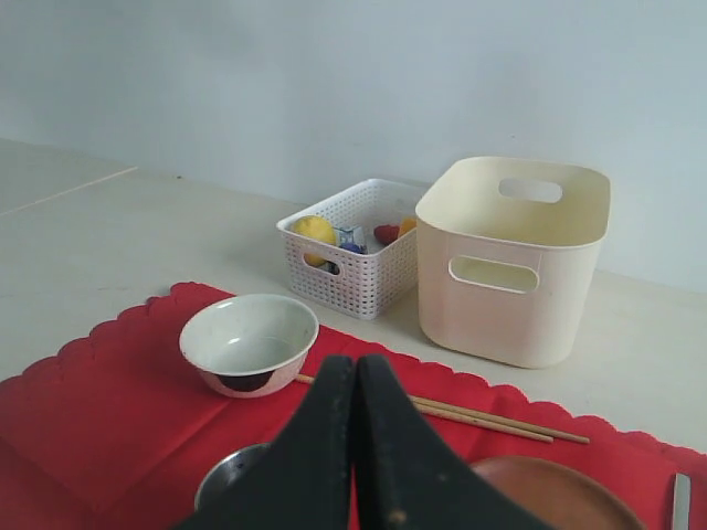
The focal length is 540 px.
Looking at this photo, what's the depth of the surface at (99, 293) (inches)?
The surface at (99, 293) sits about 27.4 in away.
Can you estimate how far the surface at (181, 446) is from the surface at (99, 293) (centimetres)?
I'd say 32.1 cm.
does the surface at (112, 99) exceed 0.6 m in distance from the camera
yes
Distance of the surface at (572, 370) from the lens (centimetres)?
It's roughly 54.1 cm from the lens.
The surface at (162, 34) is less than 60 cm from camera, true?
no
